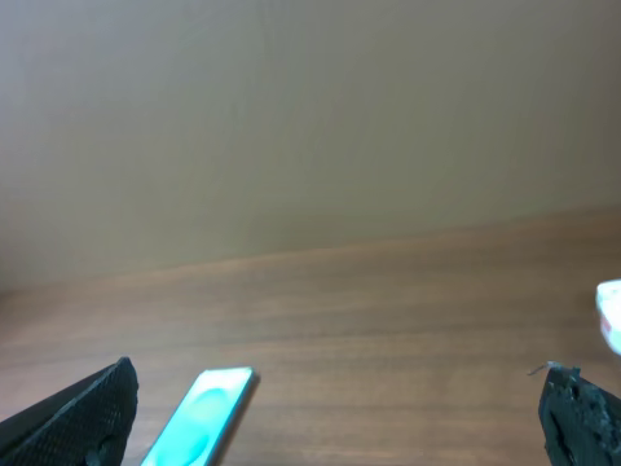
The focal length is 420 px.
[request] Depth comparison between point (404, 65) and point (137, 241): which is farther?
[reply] That would be point (137, 241).
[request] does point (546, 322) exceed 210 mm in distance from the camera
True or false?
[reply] true
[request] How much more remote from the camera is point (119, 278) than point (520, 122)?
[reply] About 293 mm.
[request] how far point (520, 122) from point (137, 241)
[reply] Roughly 672 mm in a straight line.
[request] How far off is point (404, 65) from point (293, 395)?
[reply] Roughly 425 mm in a straight line.
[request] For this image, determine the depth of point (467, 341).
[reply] Point (467, 341) sits about 405 mm away.
